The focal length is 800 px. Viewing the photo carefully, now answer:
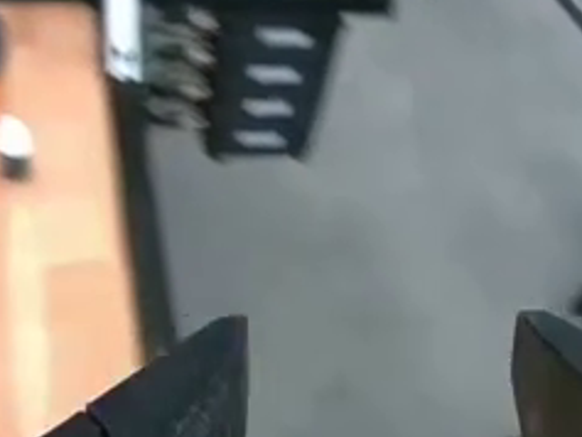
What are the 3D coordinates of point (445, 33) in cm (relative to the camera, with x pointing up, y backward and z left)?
(58.4, -249.0, -48.8)

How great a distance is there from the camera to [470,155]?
6.801 ft

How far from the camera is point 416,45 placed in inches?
94.71

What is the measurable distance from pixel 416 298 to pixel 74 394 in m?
1.294

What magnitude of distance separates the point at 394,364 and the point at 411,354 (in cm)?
4.6

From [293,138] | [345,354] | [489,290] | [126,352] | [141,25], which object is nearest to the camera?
[126,352]

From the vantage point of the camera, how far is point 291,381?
1.488m

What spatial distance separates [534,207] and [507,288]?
308 mm

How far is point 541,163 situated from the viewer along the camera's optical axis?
2109 mm

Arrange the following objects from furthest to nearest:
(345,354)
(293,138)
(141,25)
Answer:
(345,354), (293,138), (141,25)

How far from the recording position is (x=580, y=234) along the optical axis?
1.944m

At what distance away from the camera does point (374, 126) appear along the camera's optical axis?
6.817ft

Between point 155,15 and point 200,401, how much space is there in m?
0.731

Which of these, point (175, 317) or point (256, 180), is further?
point (256, 180)

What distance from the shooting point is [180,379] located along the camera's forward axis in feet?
0.273

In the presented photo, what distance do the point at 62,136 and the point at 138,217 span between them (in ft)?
0.330

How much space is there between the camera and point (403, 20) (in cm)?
248.7

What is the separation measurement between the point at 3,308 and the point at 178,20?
382 mm

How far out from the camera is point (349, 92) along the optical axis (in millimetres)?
2162

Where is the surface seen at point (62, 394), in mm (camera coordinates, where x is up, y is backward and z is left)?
(-100, -455, 129)

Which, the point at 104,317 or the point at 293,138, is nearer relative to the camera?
the point at 104,317

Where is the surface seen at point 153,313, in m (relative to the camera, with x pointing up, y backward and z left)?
(-0.059, -0.501, 0.086)
